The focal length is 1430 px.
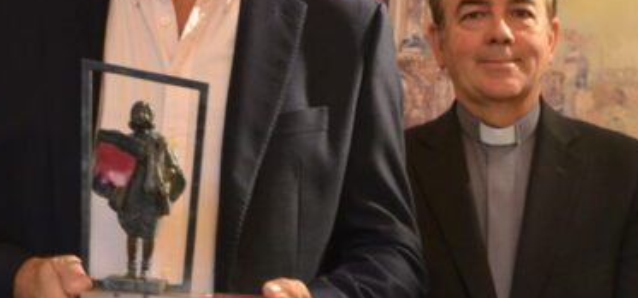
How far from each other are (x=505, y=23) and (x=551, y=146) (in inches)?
12.4

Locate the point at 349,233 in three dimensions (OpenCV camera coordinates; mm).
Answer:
(55, 151, 2558)

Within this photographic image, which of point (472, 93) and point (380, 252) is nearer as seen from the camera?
point (380, 252)

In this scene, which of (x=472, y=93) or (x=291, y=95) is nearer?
(x=291, y=95)

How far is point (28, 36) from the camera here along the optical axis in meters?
2.48

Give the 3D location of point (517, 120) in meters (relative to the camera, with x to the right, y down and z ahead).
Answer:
(0.48, -0.07, 3.46)

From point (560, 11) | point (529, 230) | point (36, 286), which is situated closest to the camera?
point (36, 286)

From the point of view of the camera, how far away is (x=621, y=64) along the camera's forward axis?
4.70 m

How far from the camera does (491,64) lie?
134 inches

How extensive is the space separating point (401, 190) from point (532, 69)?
938 millimetres

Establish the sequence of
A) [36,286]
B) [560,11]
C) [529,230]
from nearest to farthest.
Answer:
[36,286]
[529,230]
[560,11]

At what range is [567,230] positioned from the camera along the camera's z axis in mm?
3306

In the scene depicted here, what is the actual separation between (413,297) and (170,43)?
0.62 metres

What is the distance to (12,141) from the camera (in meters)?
2.42

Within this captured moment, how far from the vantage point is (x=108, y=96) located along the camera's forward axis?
2.33 metres

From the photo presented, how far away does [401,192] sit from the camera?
2.60 meters

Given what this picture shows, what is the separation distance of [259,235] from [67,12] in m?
0.51

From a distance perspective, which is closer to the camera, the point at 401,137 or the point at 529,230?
the point at 401,137

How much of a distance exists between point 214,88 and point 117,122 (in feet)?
0.68

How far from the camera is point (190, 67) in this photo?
2.49m

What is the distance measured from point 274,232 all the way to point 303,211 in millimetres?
68

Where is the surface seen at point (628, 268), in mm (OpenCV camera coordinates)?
(726, 279, 3336)

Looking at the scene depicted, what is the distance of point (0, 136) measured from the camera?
243 cm
